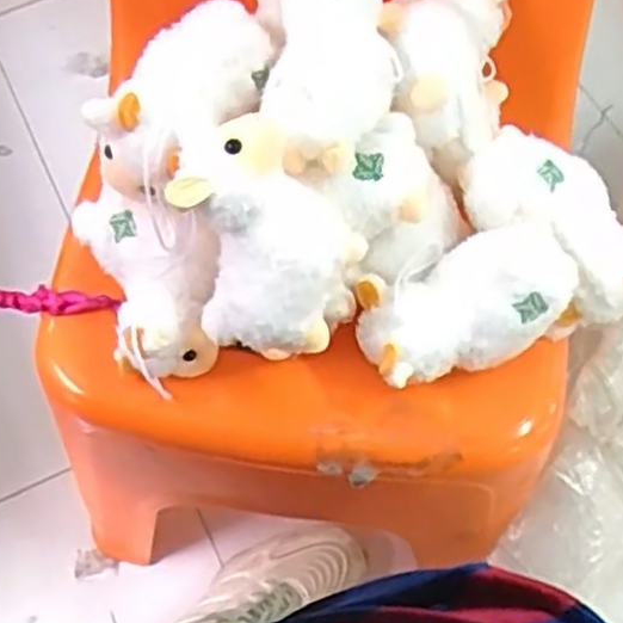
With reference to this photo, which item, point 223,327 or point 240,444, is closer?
point 223,327

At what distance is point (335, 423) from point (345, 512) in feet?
0.259

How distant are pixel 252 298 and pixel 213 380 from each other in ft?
0.308

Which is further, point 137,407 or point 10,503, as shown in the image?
point 10,503

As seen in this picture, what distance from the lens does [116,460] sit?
551mm

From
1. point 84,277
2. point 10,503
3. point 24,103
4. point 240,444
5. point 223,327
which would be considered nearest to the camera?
point 223,327

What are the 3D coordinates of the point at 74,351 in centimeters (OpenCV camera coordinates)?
(-14.7, 2.5, 53.1)

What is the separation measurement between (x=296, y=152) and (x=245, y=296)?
3.30 inches

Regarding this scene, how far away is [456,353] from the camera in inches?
19.14

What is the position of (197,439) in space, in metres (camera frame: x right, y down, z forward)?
(-0.067, 0.075, 0.504)

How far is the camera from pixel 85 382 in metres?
0.525

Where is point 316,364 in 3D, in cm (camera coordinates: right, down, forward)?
(0.3, 3.1, 51.3)

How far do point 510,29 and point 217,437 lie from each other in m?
0.309

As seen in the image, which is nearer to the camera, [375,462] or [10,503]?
[375,462]

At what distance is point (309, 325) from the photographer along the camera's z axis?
17.77 inches

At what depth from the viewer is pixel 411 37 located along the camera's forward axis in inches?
19.88

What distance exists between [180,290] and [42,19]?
745 millimetres

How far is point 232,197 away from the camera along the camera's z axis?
1.343 feet

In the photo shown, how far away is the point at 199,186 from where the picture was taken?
40.3 cm

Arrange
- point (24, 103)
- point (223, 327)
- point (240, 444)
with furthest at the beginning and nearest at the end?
point (24, 103) → point (240, 444) → point (223, 327)

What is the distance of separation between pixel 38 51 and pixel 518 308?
2.597 feet

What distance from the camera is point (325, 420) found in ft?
1.627

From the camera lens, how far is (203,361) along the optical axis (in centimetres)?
49.2
